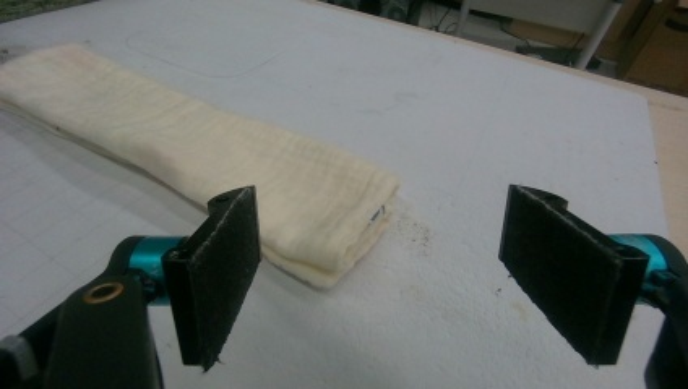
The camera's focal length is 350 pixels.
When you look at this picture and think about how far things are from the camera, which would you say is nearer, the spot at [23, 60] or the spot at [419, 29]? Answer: The spot at [23, 60].
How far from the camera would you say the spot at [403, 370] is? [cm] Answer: Around 14.4 centimeters.
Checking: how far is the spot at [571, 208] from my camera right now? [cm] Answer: Around 22.0 centimeters.
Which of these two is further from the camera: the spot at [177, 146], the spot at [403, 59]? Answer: The spot at [403, 59].
